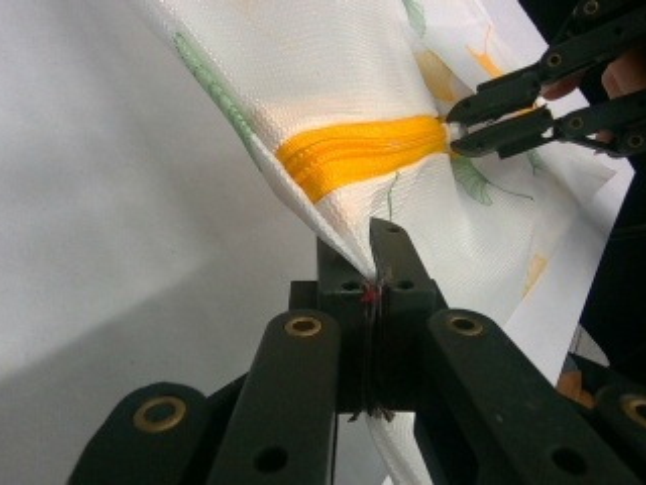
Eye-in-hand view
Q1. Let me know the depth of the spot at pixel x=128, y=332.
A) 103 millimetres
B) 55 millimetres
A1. A

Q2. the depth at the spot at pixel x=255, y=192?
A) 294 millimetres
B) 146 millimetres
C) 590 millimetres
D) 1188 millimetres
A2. B

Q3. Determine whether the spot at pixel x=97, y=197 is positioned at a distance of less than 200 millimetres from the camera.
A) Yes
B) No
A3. A

